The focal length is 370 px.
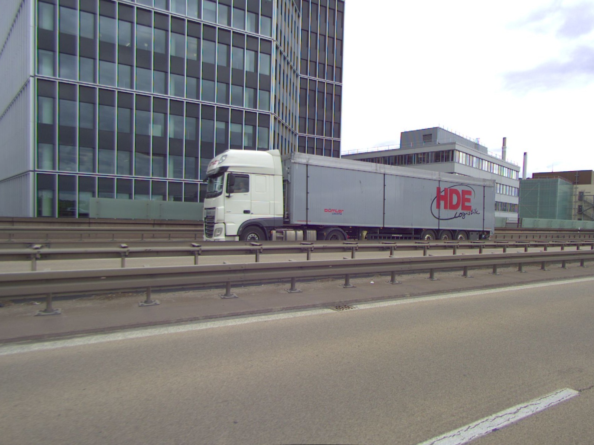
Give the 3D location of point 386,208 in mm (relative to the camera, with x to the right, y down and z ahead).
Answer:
(4331, -653, 17323)

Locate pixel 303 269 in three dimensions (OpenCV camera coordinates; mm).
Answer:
(142, 866, 7084)

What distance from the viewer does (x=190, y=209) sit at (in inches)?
855

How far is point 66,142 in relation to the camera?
3699cm

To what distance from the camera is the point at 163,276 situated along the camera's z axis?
19.6ft

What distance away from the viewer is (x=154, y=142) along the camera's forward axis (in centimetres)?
3982

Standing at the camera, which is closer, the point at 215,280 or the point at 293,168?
the point at 215,280

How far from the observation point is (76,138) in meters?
37.1

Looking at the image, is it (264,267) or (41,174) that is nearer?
(264,267)

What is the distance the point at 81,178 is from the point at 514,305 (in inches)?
1583

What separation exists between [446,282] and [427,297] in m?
1.65

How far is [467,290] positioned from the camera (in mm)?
7853

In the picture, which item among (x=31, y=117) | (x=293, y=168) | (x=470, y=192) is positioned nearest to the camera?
(x=293, y=168)

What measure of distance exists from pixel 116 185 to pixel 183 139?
8.32m

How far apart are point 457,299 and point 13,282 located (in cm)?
718

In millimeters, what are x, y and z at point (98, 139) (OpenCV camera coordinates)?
(-19701, -7943, 37919)

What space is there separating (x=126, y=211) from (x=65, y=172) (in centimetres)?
2172

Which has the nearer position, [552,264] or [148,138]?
[552,264]

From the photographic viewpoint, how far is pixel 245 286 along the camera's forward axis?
725 cm

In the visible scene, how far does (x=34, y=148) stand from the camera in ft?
117

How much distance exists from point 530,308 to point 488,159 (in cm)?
7413

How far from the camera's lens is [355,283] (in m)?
7.88

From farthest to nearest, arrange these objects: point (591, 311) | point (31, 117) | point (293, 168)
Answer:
point (31, 117), point (293, 168), point (591, 311)
